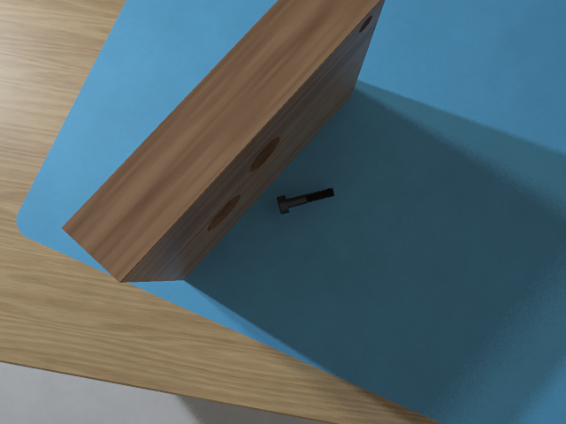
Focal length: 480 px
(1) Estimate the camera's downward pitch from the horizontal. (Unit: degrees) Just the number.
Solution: 82
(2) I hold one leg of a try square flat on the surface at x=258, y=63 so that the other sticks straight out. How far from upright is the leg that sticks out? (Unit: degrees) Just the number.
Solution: 0
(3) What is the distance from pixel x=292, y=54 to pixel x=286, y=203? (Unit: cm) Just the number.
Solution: 14.9
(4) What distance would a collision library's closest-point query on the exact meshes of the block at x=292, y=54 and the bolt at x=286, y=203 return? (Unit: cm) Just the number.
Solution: 1.2
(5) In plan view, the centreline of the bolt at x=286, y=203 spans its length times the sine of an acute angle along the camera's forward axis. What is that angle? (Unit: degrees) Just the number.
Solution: 15
